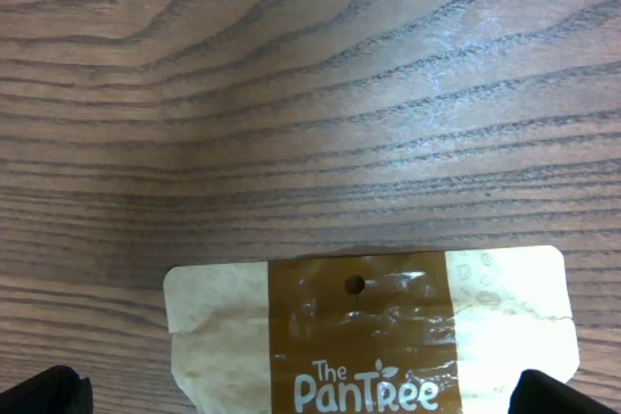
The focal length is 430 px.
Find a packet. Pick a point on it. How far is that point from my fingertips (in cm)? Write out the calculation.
Where the fingertips would meet: pixel (282, 392), depth: about 9.5 cm
Packet: pixel (353, 357), depth: about 16.1 cm
Ahead = object depth - fingertip depth = 16.1 - 9.5 = 6.6 cm
Right of the fingertips: about 2.6 cm
Down from the fingertips: about 1.0 cm
Distance = sqrt(ahead^2 + right^2 + down^2) = sqrt(6.6^2 + 2.6^2 + 1.0^2) = 7.2 cm
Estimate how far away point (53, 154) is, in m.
0.170
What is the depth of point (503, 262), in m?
0.165
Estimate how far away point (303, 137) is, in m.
0.160
